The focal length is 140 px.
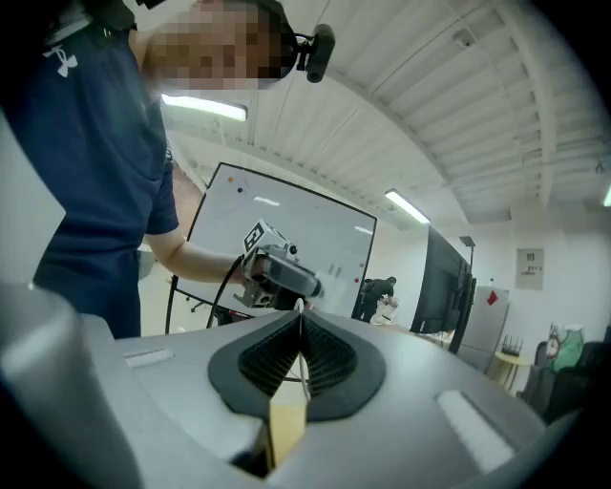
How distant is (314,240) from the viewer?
908 millimetres

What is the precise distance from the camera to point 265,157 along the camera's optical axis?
8.340 ft

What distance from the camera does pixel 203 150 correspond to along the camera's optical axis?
8.559ft

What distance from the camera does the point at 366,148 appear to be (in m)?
1.797

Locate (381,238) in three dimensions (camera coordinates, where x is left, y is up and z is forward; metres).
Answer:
(-2.224, 0.049, 3.819)

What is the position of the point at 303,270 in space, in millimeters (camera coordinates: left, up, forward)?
(0, -40, 186)

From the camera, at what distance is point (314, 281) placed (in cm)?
17.3

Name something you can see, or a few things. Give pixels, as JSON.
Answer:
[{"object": "thin white cable", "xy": [302, 363]}]

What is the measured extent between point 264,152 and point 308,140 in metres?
1.008

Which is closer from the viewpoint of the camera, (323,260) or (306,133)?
(323,260)

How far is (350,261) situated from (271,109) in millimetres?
2120

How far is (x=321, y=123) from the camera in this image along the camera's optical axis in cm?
160.7

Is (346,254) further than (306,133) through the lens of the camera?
No

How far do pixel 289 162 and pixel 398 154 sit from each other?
1.949 m

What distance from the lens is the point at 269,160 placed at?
2.567 m

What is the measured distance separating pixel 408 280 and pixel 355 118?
10.622ft

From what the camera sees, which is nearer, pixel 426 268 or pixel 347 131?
pixel 426 268

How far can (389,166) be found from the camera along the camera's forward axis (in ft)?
6.426
